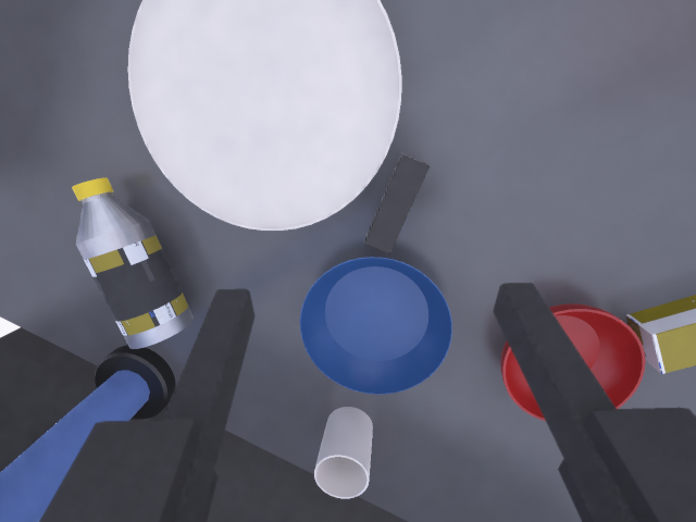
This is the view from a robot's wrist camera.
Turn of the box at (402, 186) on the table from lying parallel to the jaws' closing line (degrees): 67°
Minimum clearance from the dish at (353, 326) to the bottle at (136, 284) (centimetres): 11.5 cm
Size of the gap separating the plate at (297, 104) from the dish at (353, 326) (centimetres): 4.3 cm
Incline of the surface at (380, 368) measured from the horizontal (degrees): 52°
